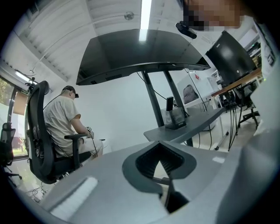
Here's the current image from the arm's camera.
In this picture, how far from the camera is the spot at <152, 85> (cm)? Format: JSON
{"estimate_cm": 47.7}

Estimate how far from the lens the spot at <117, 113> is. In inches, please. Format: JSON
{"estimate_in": 53.0}

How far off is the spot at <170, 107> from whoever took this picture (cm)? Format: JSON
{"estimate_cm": 28.6}

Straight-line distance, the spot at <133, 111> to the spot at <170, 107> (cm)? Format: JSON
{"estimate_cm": 112.6}

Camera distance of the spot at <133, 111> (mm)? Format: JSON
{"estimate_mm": 1376}

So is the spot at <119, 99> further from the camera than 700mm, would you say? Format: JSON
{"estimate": true}

